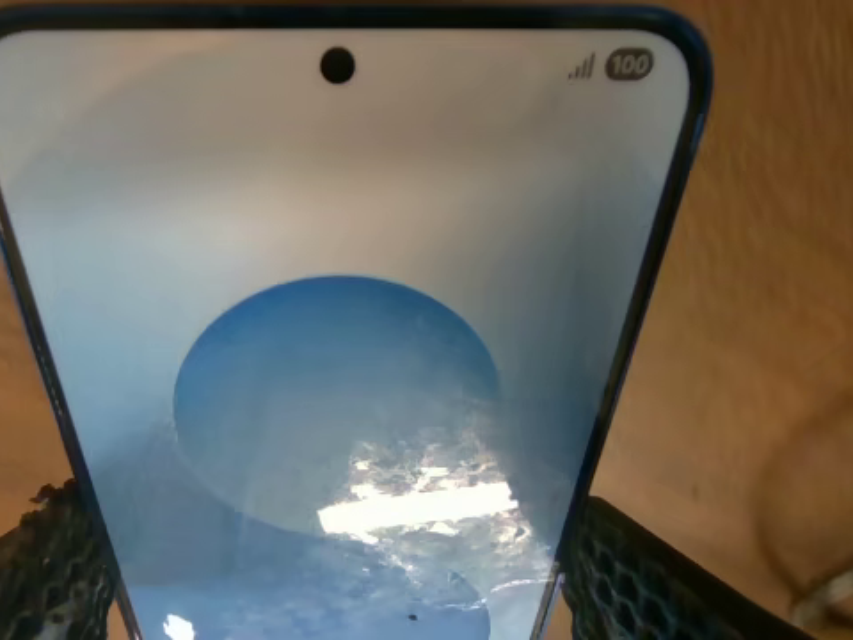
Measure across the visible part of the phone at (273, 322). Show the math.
Real size ~ 8.2 cm
Endpoints: (25, 322), (638, 322)
Apparent size = 638 - 25 = 613 px
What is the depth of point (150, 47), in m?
0.061
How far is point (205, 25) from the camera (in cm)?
6.0
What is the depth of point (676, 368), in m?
0.154
